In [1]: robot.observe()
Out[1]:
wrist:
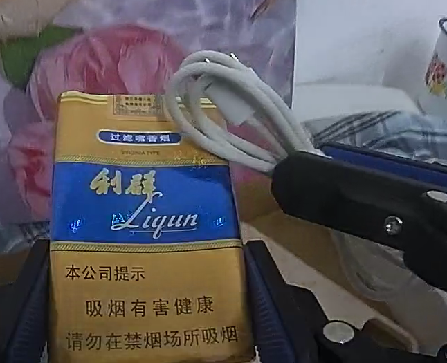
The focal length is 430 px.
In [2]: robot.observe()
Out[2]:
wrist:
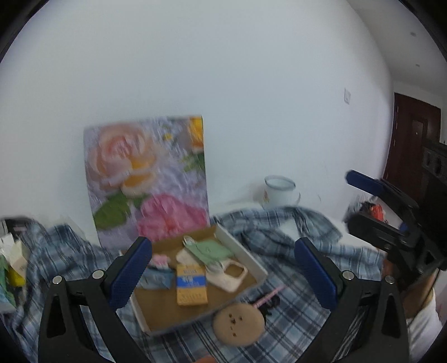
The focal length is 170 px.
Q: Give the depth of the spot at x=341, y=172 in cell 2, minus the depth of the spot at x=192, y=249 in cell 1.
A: 32.9 in
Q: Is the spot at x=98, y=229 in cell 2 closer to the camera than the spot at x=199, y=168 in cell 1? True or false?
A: false
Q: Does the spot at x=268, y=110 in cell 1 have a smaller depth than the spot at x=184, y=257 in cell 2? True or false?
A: true
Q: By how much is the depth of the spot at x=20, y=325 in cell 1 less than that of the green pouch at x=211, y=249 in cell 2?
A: 10.2 in
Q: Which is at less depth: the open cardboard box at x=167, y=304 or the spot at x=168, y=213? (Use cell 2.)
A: the open cardboard box at x=167, y=304
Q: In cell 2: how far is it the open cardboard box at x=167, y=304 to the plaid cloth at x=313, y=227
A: roughly 16.8 in
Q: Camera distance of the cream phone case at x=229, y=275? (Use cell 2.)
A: roughly 12.3 in
